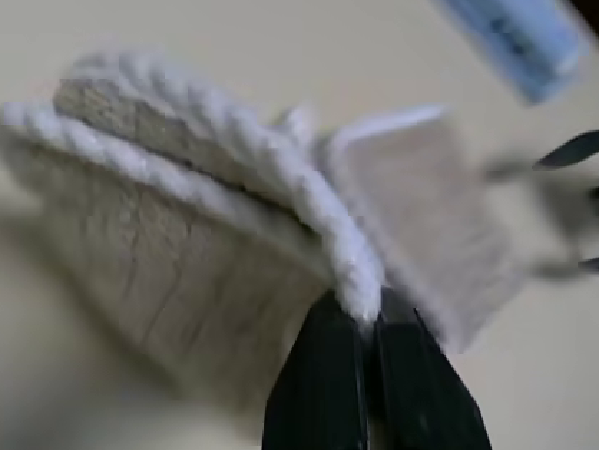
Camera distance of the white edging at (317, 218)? The depth is 11.5 cm.
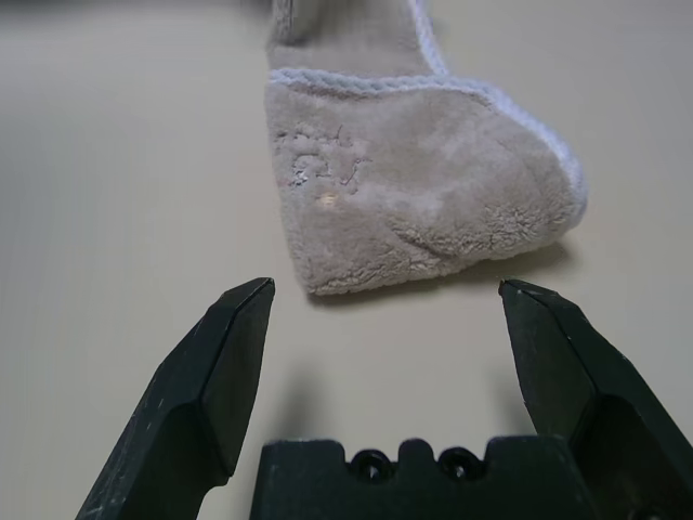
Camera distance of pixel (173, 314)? The depth is 16.1 cm.
